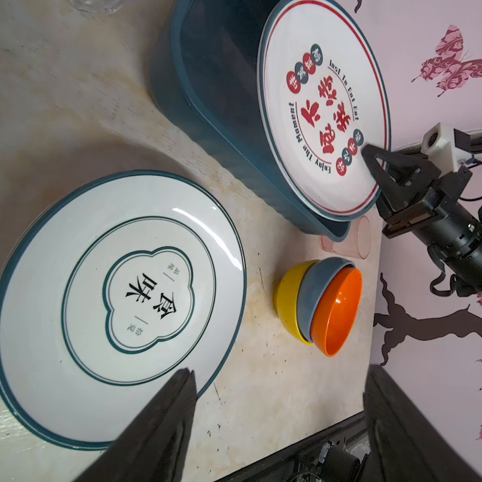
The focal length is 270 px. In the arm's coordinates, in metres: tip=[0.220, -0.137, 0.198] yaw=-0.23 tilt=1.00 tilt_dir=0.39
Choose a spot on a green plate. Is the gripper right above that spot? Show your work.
Green plate: at (119, 306)
Spot straight below the gripper: (86, 310)
Gap right in the picture ≈ 0.023 m
Gap up in the picture ≈ -0.001 m
Picture right, in the arm's axes = (cos(yaw), sin(yaw)) = (cos(-0.23), sin(-0.23)) = (0.974, -0.228)
Picture up, in the arm's axes = (-sin(yaw), cos(yaw)) = (0.228, 0.974)
Move = gap right · picture right + gap up · picture up = 0.023 · (0.974, -0.228) + (-0.001) · (0.228, 0.974) = (0.022, -0.006) m
New position = tip + move = (0.220, -0.137) + (0.022, -0.006) = (0.242, -0.143) m
Length of the move = √(0.022² + (-0.006)²) = 0.023 m
Lined up (within 0.02 m)? 0.023 ≥ 0.02, so no
